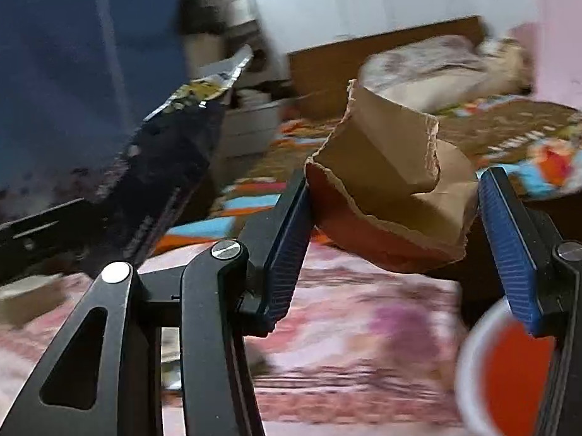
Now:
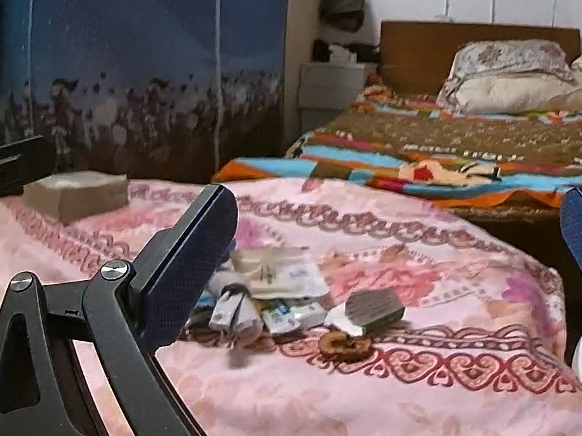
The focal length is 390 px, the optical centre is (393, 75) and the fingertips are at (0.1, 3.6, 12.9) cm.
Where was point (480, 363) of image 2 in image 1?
[325, 400]
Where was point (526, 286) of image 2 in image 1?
[398, 313]
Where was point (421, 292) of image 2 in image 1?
[291, 336]
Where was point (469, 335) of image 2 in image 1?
[322, 373]
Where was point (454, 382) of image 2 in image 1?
[299, 418]
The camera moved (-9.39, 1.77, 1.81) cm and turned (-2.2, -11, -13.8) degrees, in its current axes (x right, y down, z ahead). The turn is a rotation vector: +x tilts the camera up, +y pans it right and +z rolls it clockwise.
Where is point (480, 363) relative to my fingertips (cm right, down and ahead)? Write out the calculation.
In image 1: (325, 400)
Lens distortion: too large to triangulate
Estimated depth ≈ 15.7 cm
Right of the camera ≈ 4.5 cm
Down from the camera ≈ 14.9 cm
Offset = (right, down, depth) − fingertips = (4.5, 14.9, 15.7) − (0.1, 3.6, 12.9) = (4.4, 11.3, 2.8) cm
Between the fingers? no
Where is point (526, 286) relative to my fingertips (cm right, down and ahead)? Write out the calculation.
In image 1: (398, 313)
Lens distortion: too large to triangulate
Estimated depth ≈ 25.9 cm
Right of the camera ≈ 10.4 cm
Down from the camera ≈ 16.5 cm
Offset = (right, down, depth) − fingertips = (10.4, 16.5, 25.9) − (0.1, 3.6, 12.9) = (10.3, 12.9, 13.0) cm
Between the fingers? no
